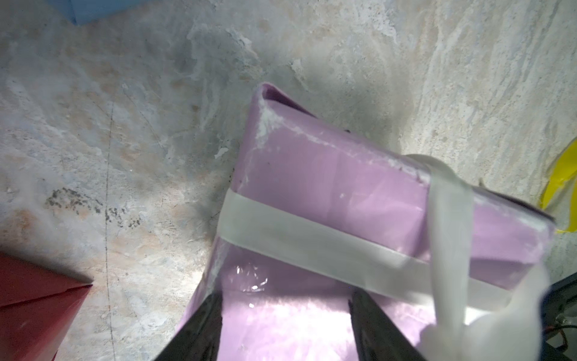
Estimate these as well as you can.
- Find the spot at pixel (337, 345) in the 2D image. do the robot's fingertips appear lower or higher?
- In the 2D image, the robot's fingertips appear higher than the spot at pixel (337, 345).
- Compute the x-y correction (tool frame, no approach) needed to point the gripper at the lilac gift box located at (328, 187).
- Before approaching the lilac gift box located at (328, 187), the arm must first move 0.018 metres right and 0.049 metres up.
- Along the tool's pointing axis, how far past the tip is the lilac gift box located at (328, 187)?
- Looking down the gripper's axis, the fingertips are behind the lilac gift box located at (328, 187) by 0.013 metres.
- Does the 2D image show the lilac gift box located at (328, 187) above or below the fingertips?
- In the 2D image, the lilac gift box located at (328, 187) is above the fingertips.
